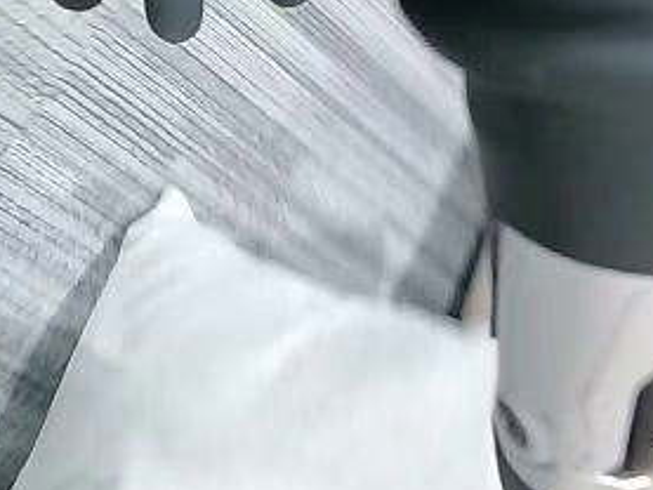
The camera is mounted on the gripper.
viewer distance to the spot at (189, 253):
53 centimetres
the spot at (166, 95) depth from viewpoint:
54 centimetres
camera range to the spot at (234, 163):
56 centimetres
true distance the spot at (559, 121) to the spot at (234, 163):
51 centimetres
